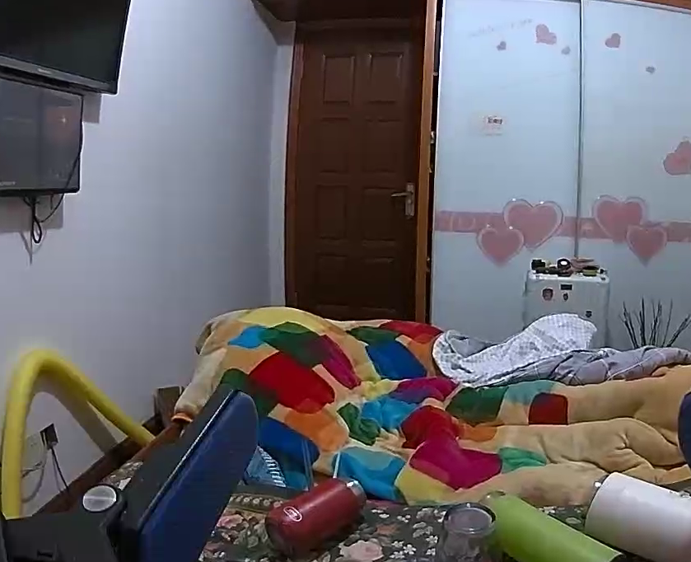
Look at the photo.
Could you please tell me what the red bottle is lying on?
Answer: A dark floral cloth
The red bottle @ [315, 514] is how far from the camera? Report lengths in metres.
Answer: Around 0.5 metres.
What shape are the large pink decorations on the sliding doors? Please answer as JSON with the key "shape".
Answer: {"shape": "heart"}
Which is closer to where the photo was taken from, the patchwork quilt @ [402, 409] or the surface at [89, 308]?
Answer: The patchwork quilt @ [402, 409].
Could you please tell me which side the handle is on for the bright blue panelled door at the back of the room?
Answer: The panelled door is actually dark brown, and its handle is on the right side.
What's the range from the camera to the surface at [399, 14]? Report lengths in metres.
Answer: Around 2.7 metres.
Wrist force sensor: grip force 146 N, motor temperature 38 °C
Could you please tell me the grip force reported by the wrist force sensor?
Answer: The reported grip force is 146 N.
